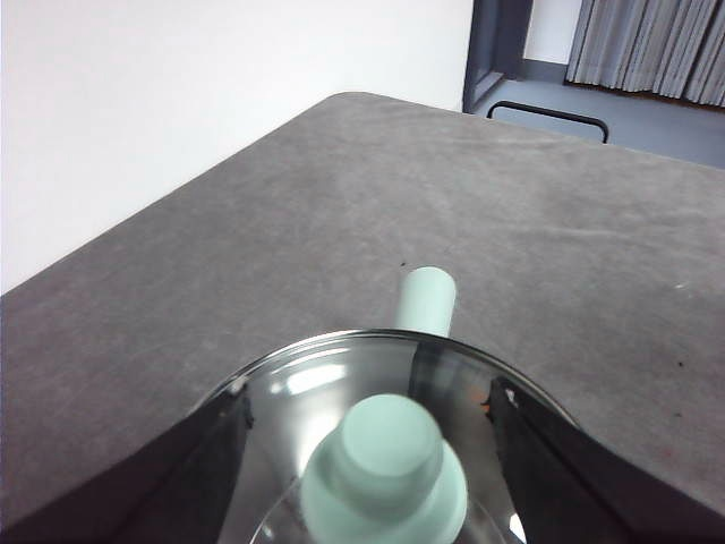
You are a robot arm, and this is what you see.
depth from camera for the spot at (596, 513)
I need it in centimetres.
roughly 7.4 cm
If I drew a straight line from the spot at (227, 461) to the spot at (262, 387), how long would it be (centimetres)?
roughly 10.6 cm
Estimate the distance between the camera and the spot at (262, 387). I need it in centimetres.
roughly 21.1 cm
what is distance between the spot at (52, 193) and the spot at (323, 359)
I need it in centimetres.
roughly 38.1 cm
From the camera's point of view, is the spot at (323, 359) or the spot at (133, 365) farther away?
the spot at (133, 365)
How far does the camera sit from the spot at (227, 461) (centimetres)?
roughly 10.6 cm
